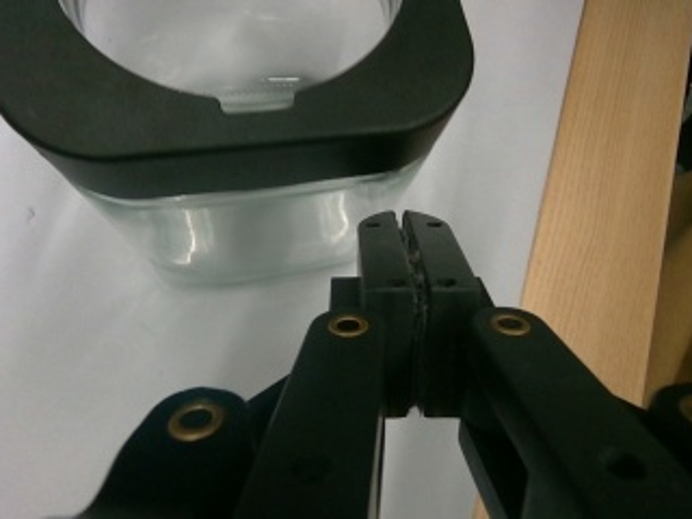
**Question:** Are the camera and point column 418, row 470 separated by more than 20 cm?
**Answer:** No

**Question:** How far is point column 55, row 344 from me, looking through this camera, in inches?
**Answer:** Depth: 5.4 in.

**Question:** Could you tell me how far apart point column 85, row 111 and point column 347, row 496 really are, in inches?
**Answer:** I'd say 2.4 in.

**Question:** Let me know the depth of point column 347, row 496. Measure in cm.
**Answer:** Somewhere near 4.3 cm.

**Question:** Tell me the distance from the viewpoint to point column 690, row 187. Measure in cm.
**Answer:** It's 21.7 cm away.

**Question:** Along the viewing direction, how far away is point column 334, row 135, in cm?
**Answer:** 7.2 cm.

